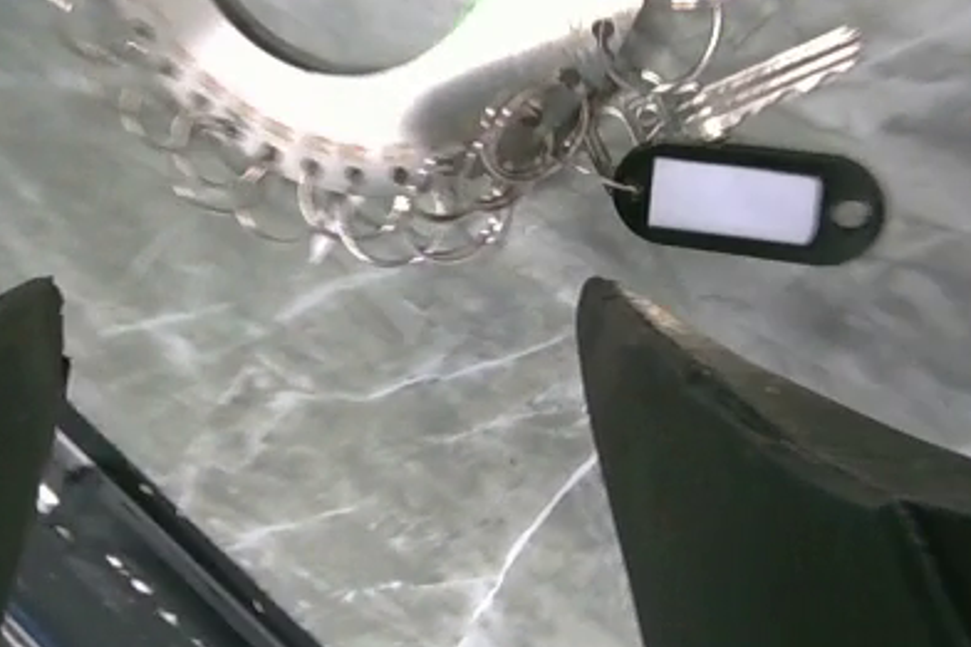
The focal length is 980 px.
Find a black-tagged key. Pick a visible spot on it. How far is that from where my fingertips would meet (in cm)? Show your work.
Where the fingertips would meet: pixel (318, 302), depth: about 14.9 cm
Black-tagged key: pixel (739, 199), depth: about 18.8 cm
Ahead = object depth - fingertip depth = 18.8 - 14.9 = 3.9 cm
Right of the fingertips: about 8.0 cm
Down from the fingertips: about -1.5 cm
Total distance = sqrt(ahead^2 + right^2 + down^2) = sqrt(3.9^2 + 8.0^2 + (-1.5)^2) = 9.0 cm
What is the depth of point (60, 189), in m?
0.274
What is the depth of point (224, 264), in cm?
25.4
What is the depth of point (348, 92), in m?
0.221
